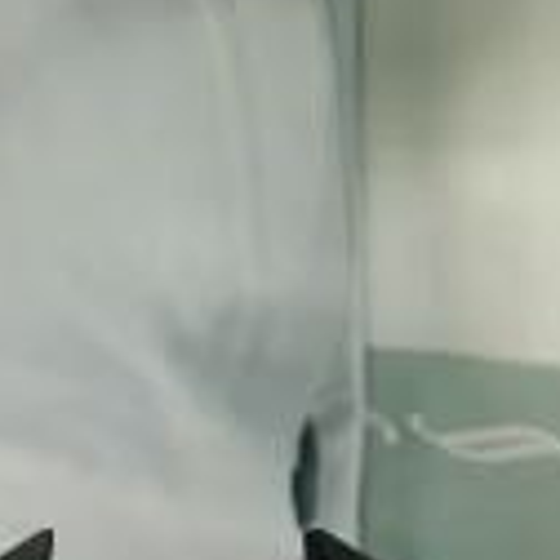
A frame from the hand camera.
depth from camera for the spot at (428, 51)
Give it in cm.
16.7 cm

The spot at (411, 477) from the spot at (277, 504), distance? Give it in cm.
3.8 cm

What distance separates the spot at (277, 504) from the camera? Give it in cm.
24.4 cm

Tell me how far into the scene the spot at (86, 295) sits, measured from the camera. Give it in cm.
23.1 cm

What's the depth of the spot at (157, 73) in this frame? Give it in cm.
19.0 cm

